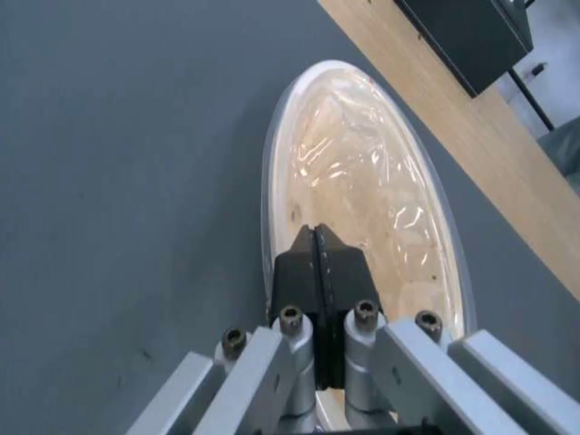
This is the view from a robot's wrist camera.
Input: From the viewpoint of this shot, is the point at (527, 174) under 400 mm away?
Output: no
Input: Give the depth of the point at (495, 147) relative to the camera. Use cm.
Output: 49.7 cm
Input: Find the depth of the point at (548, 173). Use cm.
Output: 59.3 cm
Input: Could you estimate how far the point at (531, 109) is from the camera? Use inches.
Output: 87.4 in
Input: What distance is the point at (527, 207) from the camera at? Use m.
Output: 0.492 m
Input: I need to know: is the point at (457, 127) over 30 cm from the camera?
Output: yes
